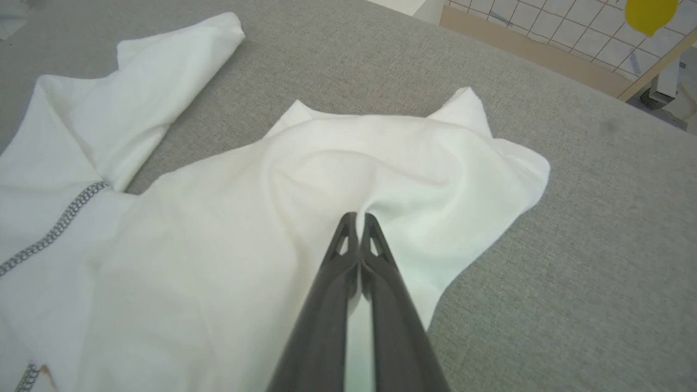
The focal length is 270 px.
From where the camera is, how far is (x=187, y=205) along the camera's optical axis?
0.448 feet

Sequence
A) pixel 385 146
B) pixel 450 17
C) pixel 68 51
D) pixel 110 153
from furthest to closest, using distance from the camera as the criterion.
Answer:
pixel 450 17
pixel 68 51
pixel 110 153
pixel 385 146

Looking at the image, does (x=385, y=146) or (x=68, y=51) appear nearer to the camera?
(x=385, y=146)

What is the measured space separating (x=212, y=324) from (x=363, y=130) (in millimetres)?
119

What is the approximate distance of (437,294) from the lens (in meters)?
0.13

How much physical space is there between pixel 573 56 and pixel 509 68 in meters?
0.59

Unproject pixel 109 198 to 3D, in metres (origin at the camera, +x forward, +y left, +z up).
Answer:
(0.152, 0.139, -0.002)

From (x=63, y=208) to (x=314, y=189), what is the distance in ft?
0.49

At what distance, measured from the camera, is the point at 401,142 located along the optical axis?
0.14 meters

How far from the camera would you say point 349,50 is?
20.5 centimetres

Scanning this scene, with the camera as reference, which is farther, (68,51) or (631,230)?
(68,51)

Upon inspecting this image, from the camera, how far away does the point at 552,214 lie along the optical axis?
144 mm

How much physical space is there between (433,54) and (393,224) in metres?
0.15

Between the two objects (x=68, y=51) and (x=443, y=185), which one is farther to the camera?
(x=68, y=51)

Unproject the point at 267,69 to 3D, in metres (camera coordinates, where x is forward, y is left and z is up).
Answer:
(0.198, 0.060, 0.093)

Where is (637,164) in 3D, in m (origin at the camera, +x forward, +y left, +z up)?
(0.156, -0.178, 0.019)

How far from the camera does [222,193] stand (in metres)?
0.14

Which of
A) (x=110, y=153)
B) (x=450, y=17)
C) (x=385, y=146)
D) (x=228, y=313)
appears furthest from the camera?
(x=450, y=17)

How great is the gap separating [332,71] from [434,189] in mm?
123

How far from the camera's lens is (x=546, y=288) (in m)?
0.13

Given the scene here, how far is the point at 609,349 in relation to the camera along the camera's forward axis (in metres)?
0.12

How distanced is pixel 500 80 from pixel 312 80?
0.13m

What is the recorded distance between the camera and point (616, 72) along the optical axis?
0.55 m
